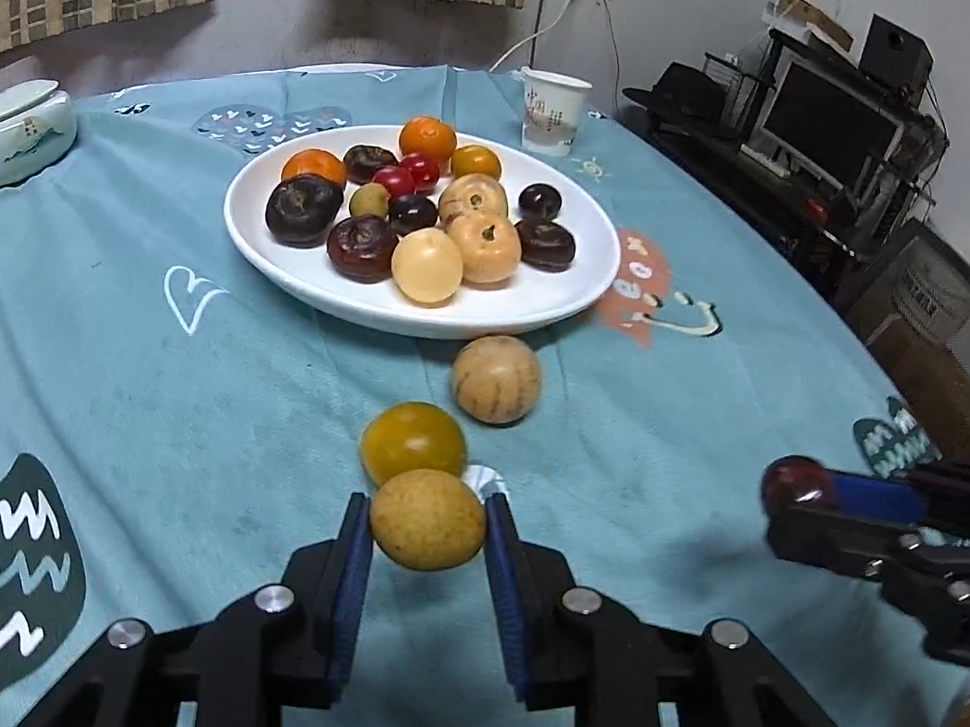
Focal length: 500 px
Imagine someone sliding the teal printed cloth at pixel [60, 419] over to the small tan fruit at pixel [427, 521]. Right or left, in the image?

right

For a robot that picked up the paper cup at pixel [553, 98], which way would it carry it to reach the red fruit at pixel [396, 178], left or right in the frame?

left

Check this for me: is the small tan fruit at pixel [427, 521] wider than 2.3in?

no

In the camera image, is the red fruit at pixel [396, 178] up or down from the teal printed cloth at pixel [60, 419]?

up

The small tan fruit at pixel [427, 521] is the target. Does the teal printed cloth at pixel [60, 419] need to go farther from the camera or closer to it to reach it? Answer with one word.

closer

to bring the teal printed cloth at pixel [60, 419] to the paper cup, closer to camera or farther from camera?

farther

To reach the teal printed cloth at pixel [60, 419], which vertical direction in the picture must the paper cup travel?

down

